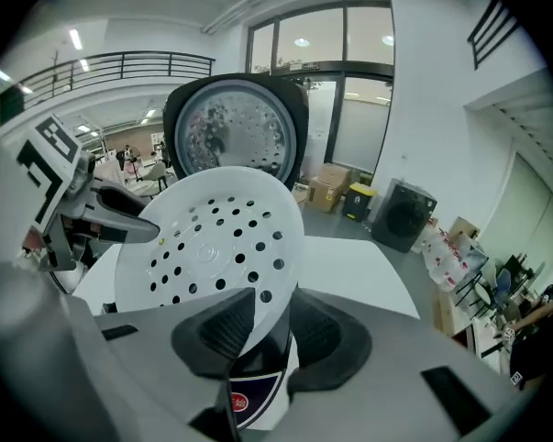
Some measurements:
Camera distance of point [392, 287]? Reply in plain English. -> That's 38.3 centimetres.
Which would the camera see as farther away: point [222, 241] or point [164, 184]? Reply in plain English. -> Farther: point [164, 184]
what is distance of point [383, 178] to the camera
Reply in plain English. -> Maybe 199.8 centimetres.
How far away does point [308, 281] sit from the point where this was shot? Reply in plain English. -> Its depth is about 40.6 centimetres.
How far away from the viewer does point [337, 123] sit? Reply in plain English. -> About 218.9 centimetres.
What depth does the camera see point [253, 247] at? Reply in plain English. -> I'd say 13.8 centimetres.
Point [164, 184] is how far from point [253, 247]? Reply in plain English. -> They're about 219.6 centimetres apart.
